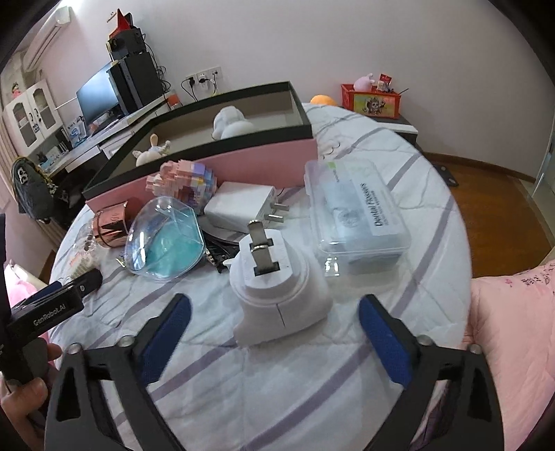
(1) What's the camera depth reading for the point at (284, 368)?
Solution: about 0.100m
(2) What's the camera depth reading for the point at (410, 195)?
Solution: about 0.162m
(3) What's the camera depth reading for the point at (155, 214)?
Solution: about 0.150m
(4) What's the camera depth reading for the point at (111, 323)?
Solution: about 0.130m
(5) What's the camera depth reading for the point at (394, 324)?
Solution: about 0.076m
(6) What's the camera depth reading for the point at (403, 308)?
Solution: about 0.107m
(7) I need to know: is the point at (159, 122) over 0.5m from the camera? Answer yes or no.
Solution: no
